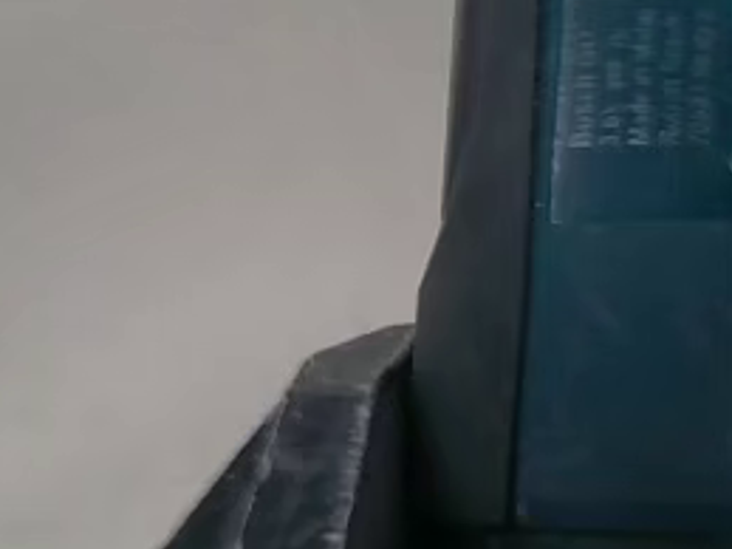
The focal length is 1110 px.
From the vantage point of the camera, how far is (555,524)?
71 millimetres

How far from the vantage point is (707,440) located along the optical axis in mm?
69

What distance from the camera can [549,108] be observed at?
0.08m

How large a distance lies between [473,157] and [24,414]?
0.178ft

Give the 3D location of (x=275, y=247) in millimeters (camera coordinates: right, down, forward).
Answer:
(-8, -3, 109)

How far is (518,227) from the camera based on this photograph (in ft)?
0.24

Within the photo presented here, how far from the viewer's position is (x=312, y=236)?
4.27 inches

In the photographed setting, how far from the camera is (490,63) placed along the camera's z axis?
0.260 feet

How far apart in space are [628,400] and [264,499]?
0.077ft

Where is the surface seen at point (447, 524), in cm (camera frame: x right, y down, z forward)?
(0.6, 1.7, 7.5)

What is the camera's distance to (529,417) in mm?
72

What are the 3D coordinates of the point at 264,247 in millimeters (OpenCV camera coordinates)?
(-9, -3, 109)

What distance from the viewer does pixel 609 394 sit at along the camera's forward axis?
0.07m

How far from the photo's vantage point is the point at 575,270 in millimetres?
73
